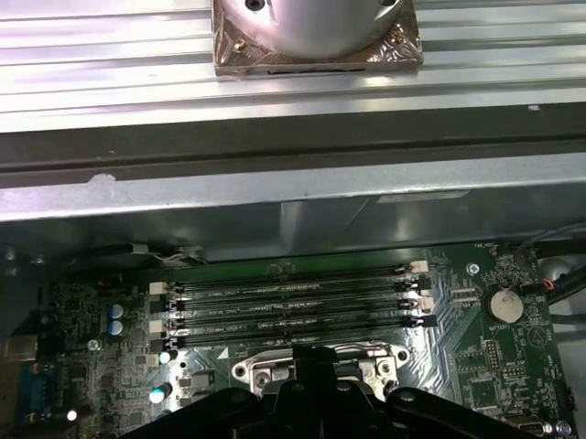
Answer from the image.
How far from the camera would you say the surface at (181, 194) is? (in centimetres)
About 7.4 centimetres from the camera.
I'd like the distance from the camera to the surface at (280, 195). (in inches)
3.0 inches or so.
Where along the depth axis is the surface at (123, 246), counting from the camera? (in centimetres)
16.9 centimetres from the camera.
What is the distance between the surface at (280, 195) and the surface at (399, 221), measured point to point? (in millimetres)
Somewhere around 100 millimetres.
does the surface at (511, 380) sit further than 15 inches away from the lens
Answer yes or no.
no
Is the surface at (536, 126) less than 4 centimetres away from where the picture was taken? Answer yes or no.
no
